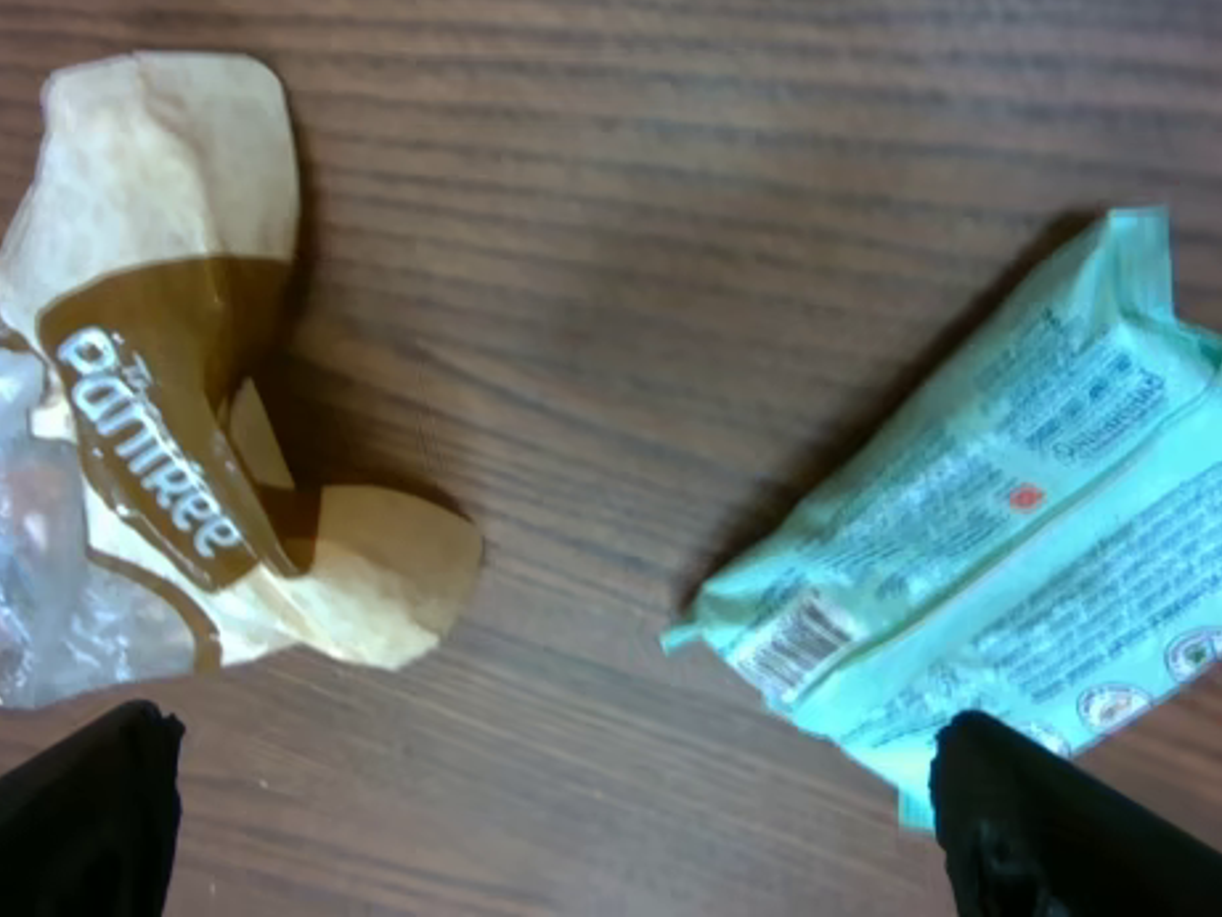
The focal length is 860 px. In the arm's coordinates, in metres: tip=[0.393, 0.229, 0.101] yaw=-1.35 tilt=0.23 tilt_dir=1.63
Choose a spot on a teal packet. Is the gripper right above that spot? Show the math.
Teal packet: pixel (1119, 491)
Where the gripper would land: (689, 416)
Gap right in the picture ≈ 0.076 m
Gap up in the picture ≈ 0.005 m (as if seen from straight overhead; perspective puts the point's pixel below the landing spot)
Picture right, in the arm's axes = (cos(yaw), sin(yaw)) = (cos(-1.35), sin(-1.35)) = (0.219, -0.976)
Picture up, in the arm's axes = (-sin(yaw), cos(yaw)) = (0.976, 0.219)
Move = gap right × picture right + gap up × picture up = 0.076 × (0.219, -0.976) + 0.005 × (0.976, 0.219) = (0.022, -0.073) m
Goal = tip + move = (0.393, 0.229) + (0.022, -0.073) = (0.415, 0.156) m
Distance to move = √(0.022² + (-0.073)²) = 0.076 m
Lined up (within 0.02 m)? 0.076 ≥ 0.02, so no
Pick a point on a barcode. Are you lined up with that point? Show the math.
Barcode: pixel (807, 637)
Where the gripper would land: (689, 416)
Gap right in the picture ≈ 0.030 m
Gap up in the picture ≈ -0.041 m
Picture right, in the arm's axes = (cos(yaw), sin(yaw)) = (cos(-1.35), sin(-1.35)) = (0.219, -0.976)
Picture up, in the arm's axes = (-sin(yaw), cos(yaw)) = (0.976, 0.219)
Move = gap right × picture right + gap up × picture up = 0.030 × (0.219, -0.976) + (-0.041) × (0.976, 0.219) = (-0.033, -0.038) m
Goal = tip + move = (0.393, 0.229) + (-0.033, -0.038) = (0.360, 0.191) m
Distance to move = √((-0.033)² + (-0.038)²) = 0.050 m
Lined up (within 0.02 m)? 0.050 ≥ 0.02, so no
